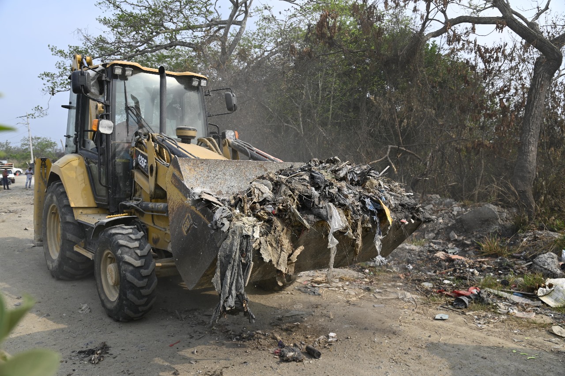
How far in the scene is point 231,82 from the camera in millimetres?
13109

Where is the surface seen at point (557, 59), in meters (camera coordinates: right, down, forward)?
(5.33, -2.48, 8.40)

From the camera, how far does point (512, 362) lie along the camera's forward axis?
12.4ft

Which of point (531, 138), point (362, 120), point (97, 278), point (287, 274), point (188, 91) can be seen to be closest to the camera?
point (287, 274)

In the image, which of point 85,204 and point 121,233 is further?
point 85,204

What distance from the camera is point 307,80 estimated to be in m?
11.5

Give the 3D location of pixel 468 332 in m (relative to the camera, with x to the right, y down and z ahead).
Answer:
(1.90, 1.48, 4.42)

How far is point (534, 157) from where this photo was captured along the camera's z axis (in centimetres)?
841

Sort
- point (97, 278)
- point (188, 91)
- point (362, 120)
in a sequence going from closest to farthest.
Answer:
point (97, 278) < point (188, 91) < point (362, 120)

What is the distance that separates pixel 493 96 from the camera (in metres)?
9.37

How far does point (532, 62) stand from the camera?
29.5 feet

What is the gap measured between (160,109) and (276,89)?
22.1 feet

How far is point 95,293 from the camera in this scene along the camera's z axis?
5.65 metres

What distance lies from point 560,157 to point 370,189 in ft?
20.2

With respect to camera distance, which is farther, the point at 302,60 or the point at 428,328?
the point at 302,60

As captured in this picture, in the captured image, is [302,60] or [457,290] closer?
[457,290]

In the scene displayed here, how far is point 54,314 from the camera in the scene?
4.89 m

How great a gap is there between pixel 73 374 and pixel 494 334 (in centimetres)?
397

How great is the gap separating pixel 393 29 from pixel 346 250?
7.99 meters

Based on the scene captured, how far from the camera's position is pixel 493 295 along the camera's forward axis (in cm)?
546

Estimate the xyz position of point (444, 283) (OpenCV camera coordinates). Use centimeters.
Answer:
(224, 132, 600)

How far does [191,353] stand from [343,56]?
9.07 meters

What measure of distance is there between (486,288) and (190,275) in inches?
153
